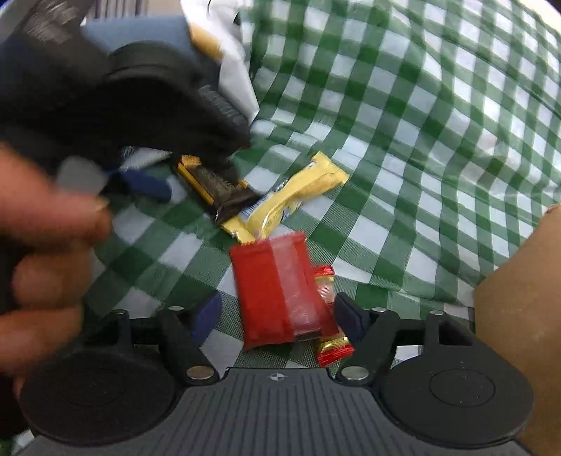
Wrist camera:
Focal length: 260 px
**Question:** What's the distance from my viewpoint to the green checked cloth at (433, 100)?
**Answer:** ~26.7 cm

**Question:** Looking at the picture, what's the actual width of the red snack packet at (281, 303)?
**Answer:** ~4.6 cm

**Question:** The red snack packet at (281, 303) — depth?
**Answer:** ~14.4 cm

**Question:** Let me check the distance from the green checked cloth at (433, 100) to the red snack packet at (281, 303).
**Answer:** ~32.1 cm

